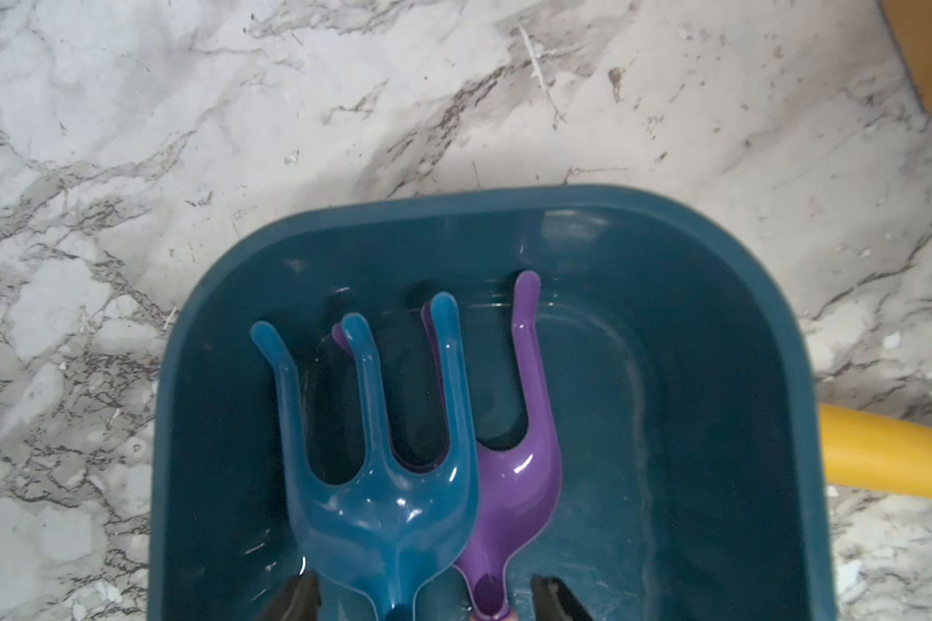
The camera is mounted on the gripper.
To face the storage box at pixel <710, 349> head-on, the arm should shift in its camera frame up.
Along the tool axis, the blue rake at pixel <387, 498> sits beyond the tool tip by three centimetres.
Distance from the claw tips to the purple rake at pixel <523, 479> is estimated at six centimetres.
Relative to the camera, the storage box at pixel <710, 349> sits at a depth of eleven centimetres.
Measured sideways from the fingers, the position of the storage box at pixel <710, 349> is eight centimetres right.
